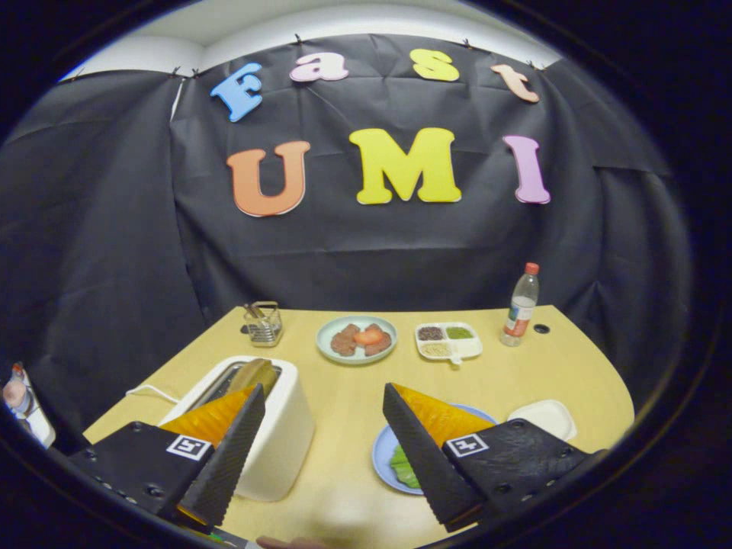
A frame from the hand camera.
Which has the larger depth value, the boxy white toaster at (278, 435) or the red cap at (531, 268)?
The red cap is farther.
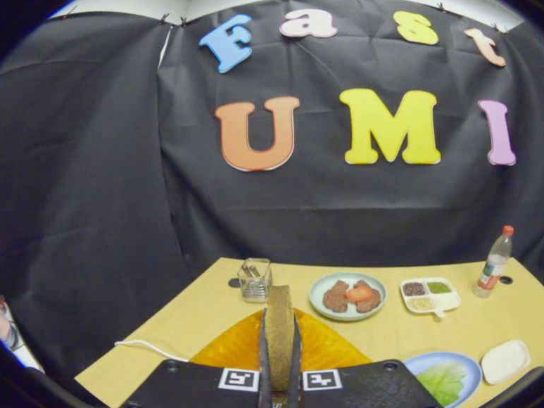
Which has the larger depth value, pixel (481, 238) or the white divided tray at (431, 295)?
Pixel (481, 238) is farther.
